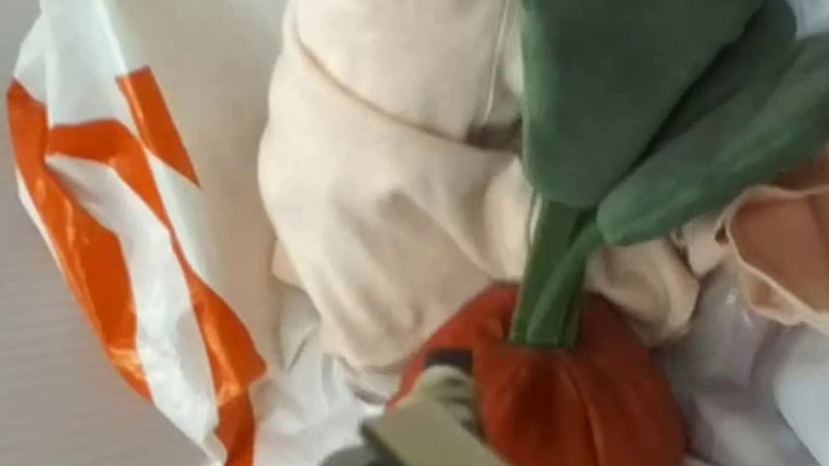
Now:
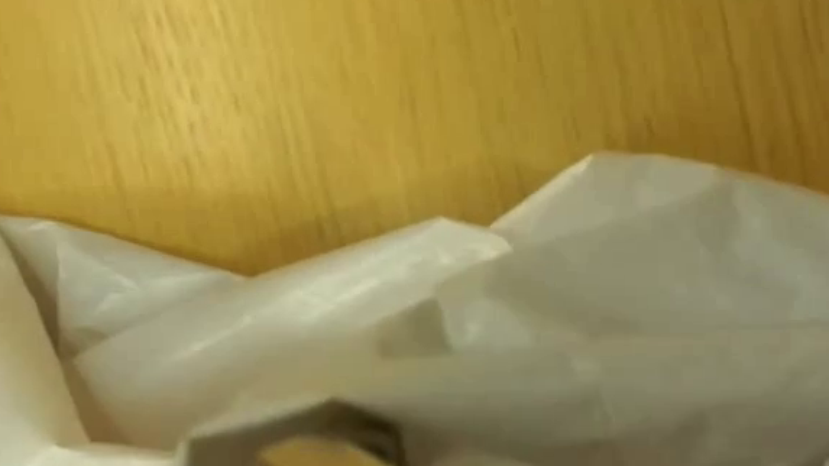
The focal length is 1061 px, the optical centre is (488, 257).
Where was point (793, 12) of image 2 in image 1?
out of view
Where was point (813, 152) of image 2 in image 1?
out of view
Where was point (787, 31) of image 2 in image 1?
out of view
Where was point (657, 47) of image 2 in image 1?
out of view
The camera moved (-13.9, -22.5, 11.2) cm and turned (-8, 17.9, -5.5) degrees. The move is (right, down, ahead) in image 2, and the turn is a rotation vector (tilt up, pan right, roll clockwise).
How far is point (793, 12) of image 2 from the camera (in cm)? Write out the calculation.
In image 1: out of view, so can't triangulate
Depth by eye ≈ 19.9 cm
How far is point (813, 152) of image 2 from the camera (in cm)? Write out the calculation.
In image 1: out of view, so can't triangulate
Depth by eye ≈ 20.3 cm
